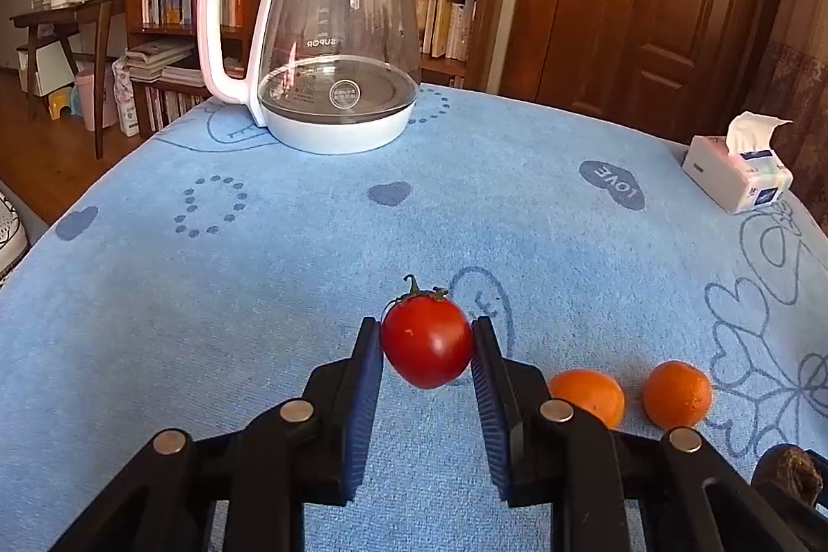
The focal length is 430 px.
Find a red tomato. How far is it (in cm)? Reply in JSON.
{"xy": [427, 343], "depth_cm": 10.9}
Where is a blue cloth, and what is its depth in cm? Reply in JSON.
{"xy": [222, 318], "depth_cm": 20.5}
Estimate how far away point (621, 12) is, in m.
1.101
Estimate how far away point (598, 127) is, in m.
0.471
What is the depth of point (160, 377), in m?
0.170
